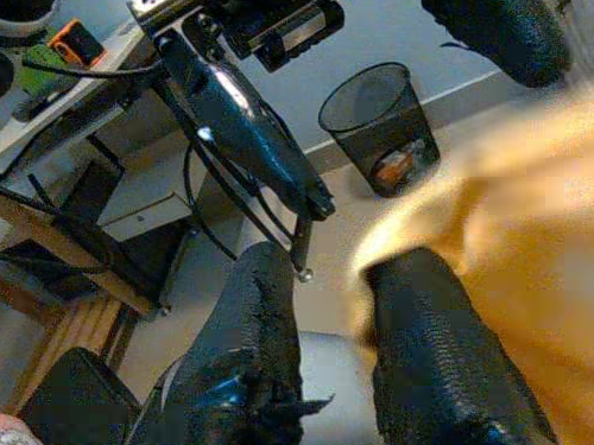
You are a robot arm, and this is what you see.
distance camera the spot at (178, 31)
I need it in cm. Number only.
15.3

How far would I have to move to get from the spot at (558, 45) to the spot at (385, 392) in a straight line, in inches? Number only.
4.0

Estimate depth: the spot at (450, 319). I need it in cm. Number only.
6.9

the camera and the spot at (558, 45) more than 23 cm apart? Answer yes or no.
no

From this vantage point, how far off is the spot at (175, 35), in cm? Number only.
15.3

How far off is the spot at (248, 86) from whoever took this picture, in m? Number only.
0.146

